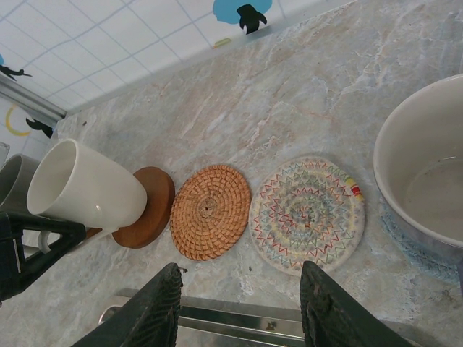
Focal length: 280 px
**Would the fingertips end up short of the round wooden coaster @ column 150, row 206 if the gripper moved forward exactly 30 centimetres? (yes/no)**
No.

**Looking at the picture, are the fingertips to the right or to the left of the coloured woven coaster @ column 307, row 213?**
Left.

**If the woven rattan coaster @ column 210, row 211 were pushed to the grey bowl @ column 427, row 170, would it move closer to the viewer or farther from the viewer?**
Closer.

**To end up at the round wooden coaster @ column 150, row 206, should the coloured woven coaster @ column 307, row 213 be nudged left or right?**
Left.

**hey, is the white cup to the right of the gripper right now? (yes/no)**
No.

**In the frame, are the gripper jaws left or right of the woven rattan coaster @ column 210, row 211?**
Right.

**If you use the round wooden coaster @ column 150, row 206 as a reference, is the grey bowl @ column 427, row 170 on the left or the right in the photo?**
Right.

